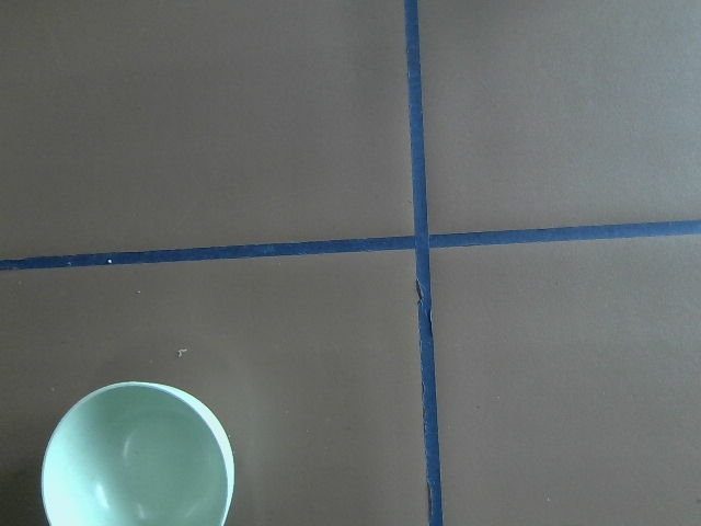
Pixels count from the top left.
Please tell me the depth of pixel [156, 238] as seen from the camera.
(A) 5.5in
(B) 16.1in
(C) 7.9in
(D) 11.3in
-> B
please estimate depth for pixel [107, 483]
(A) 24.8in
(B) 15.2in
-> B
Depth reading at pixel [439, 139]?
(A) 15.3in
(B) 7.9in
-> A
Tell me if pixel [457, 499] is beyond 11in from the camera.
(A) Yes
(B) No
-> A
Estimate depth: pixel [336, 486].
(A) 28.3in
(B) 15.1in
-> B
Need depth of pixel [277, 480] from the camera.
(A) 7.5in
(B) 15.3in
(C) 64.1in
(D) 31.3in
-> B
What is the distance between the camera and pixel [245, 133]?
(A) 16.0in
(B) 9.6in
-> A
